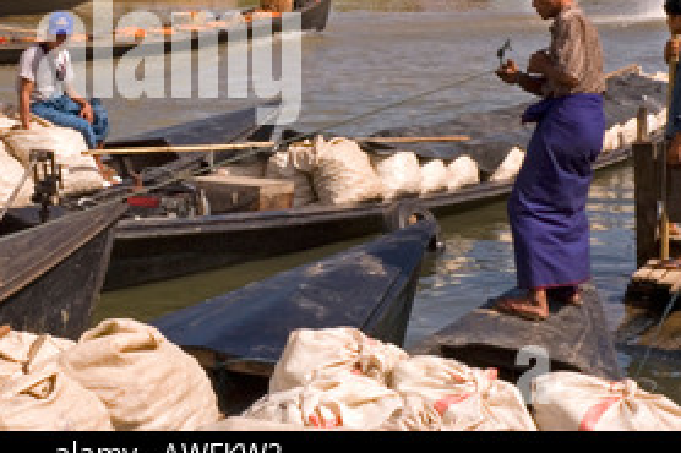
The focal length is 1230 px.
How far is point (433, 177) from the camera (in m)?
9.508
